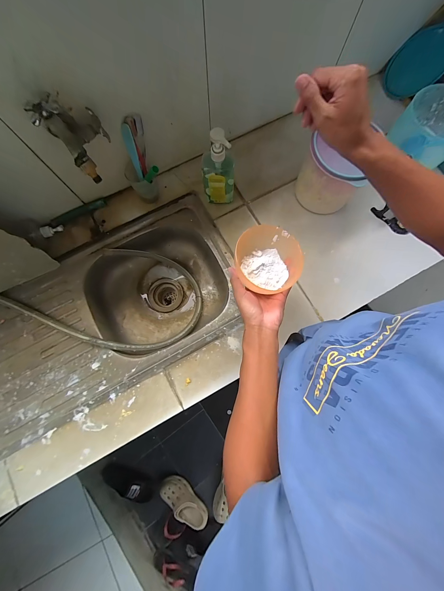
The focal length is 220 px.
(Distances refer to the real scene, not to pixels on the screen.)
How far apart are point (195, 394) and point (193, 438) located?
97.4 centimetres

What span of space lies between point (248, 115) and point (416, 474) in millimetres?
831

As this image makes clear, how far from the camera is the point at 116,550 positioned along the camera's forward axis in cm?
108.0

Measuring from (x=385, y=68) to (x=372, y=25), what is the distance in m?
0.123

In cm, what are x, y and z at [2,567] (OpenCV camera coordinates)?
(-96.9, 120.0, 97.8)

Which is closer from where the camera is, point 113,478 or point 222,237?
point 222,237

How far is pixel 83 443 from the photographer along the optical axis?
0.506 meters

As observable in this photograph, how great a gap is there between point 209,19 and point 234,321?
614 mm

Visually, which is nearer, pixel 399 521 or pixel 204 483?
pixel 399 521

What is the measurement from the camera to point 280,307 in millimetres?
390

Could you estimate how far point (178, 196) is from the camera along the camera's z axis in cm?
66.2

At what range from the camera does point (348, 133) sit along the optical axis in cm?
30.1

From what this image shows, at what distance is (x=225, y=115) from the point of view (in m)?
0.663

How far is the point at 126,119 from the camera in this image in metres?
0.474

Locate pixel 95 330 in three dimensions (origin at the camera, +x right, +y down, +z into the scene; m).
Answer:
(-0.325, 0.091, 0.570)

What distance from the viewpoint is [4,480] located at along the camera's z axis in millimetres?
489

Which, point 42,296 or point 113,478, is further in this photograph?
point 113,478

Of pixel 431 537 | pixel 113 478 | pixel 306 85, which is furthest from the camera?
pixel 113 478

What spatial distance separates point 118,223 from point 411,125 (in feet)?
2.811

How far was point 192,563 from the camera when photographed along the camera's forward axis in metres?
1.171

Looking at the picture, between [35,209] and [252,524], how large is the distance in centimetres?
75.1

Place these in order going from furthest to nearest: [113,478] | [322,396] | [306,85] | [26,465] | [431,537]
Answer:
[113,478] > [26,465] > [306,85] > [322,396] > [431,537]

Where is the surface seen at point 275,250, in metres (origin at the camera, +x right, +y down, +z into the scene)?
(0.104, -0.087, 0.429)
